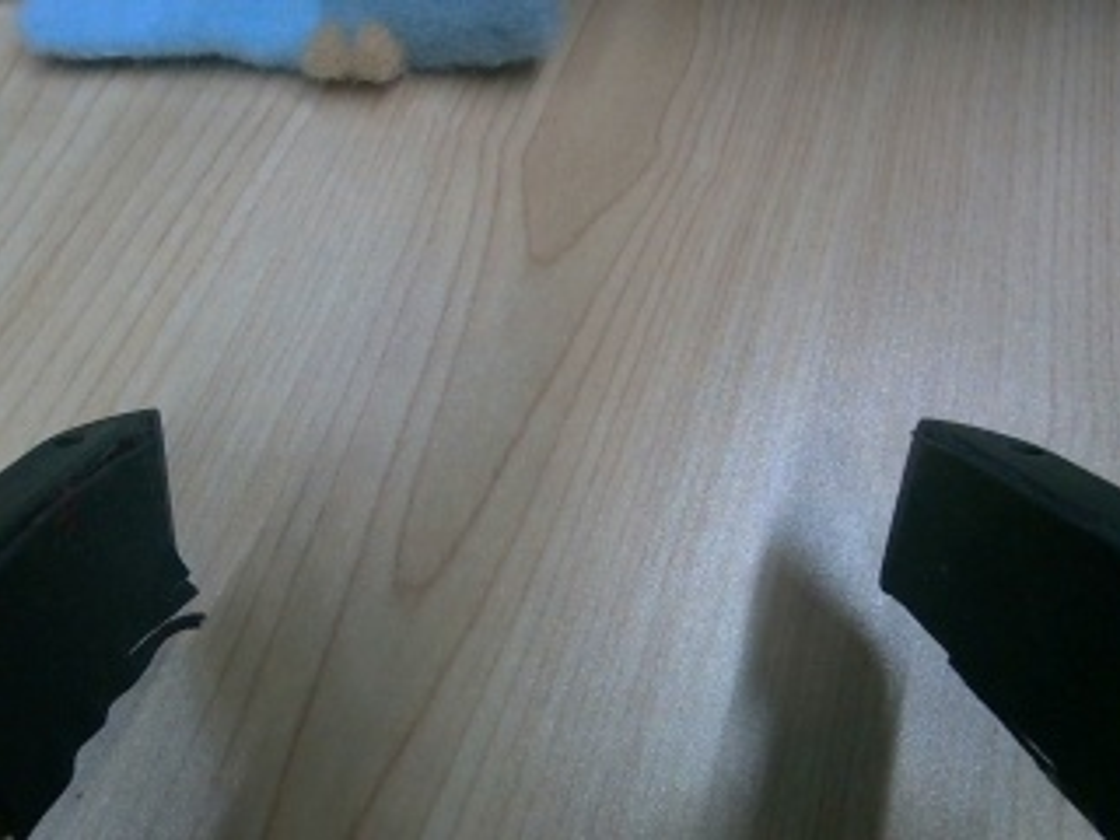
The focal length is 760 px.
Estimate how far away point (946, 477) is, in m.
0.078
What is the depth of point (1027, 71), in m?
0.144
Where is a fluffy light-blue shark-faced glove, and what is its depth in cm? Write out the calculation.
Location: (337, 40)
Edge pixels: (26, 40), (554, 40)
Span in pixels = 554 - 26 = 528 px
Physical span ~ 10.2 cm
Depth = focal length * physical span / span in pixels = 760 * 10.2 / 528 = 14.7 cm
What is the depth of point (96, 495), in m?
0.074
